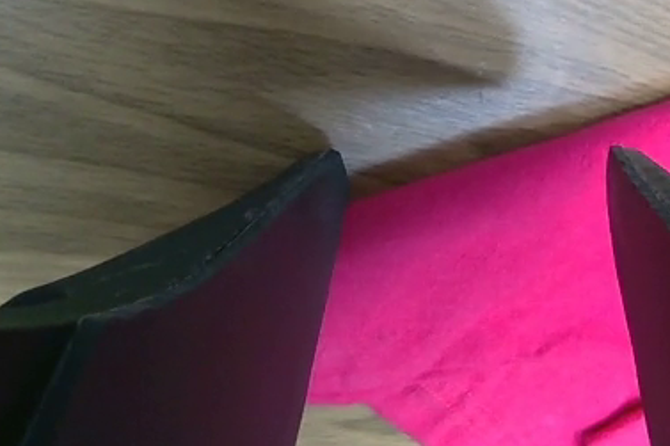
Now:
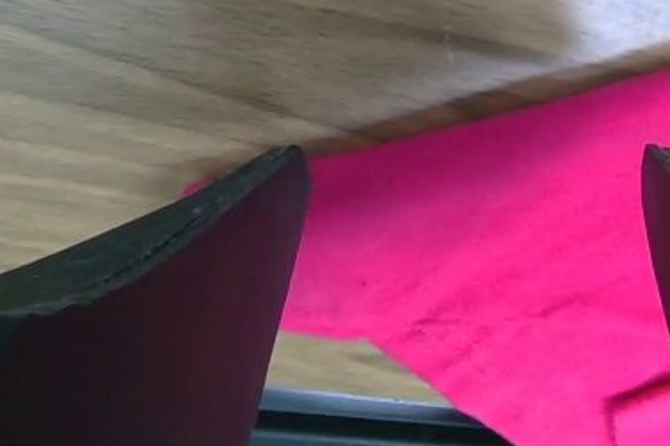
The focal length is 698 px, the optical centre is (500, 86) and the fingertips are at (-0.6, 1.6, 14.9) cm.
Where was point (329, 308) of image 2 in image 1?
[342, 369]
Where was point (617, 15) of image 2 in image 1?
[631, 50]
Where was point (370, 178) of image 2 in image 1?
[388, 224]
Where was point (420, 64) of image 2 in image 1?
[450, 102]
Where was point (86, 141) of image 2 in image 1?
[74, 202]
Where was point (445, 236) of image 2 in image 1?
[461, 278]
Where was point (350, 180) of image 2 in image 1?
[368, 227]
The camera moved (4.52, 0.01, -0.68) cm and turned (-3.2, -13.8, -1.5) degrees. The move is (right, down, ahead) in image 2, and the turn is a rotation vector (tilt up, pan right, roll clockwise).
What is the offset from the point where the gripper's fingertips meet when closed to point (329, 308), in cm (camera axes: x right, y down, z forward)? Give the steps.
In image 1: (342, 369)
Lens distortion: small
Corrected for the turn = (342, 369) rotated by (3.2, 13.8, 1.5) degrees = (508, 316)
Disparity in x = 508 - 329 = 179 px
Pixels from centre = 508 - 500 = 8 px
Depth = (focal length × move right - pixels from centre × move ahead) / disparity = (698 × 4.52 - 8 × (-0.68)) / 179 = (3154.96 - (-5.44)) / 179 = 3160.4 / 179 = 17.7 cm
Right of the camera = (x - centre x) × depth / focal length = (329 - 500) × 17.7 / 698 = -4.3 cm
Down from the camera = (y - centre y) × depth / focal length = (308 - 86) × 17.7 / 698 = 5.6 cm
From the fingertips = (right, down, depth) - fingertips = (-4.3, 5.6, 17.7) - (-0.6, 1.6, 14.9) = (-3.7, 4.0, 2.8) cm
Would the fingertips close on that exact spot? no
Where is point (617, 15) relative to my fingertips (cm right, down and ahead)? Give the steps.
In image 1: (631, 50)
Lens distortion: small
Corrected for the turn = (631, 50) rotated by (3.2, 13.8, 1.5) degrees = (820, 12)
Disparity in x = 820 - 617 = 203 px
Pixels from centre = 820 - 500 = 320 px
Depth = (focal length × move right - pixels from centre × move ahead) / disparity = (698 × 4.52 - 320 × (-0.68)) / 203 = (3154.96 - (-217.6)) / 203 = 3372.56 / 203 = 16.6 cm
Right of the camera = (x - centre x) × depth / focal length = (617 - 500) × 16.6 / 698 = 2.8 cm
Down from the camera = (y - centre y) × depth / focal length = (15 - 86) × 16.6 / 698 = -1.7 cm
From the fingertips = (right, down, depth) - fingertips = (2.8, -1.7, 16.6) - (-0.6, 1.6, 14.9) = (3.4, -3.3, 1.7) cm
Would the fingertips close on that exact spot? no
